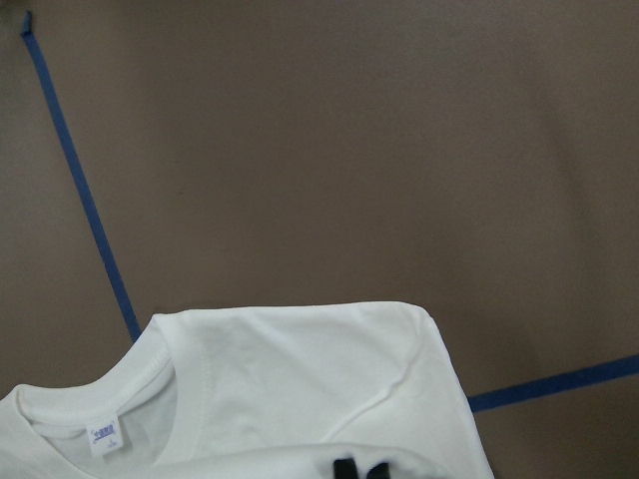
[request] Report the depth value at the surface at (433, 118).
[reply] 268 millimetres
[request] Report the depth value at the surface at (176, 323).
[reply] 318 millimetres
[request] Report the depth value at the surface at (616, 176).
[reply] 244 millimetres
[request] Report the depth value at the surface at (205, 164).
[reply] 310 millimetres
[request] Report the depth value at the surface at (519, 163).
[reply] 257 millimetres
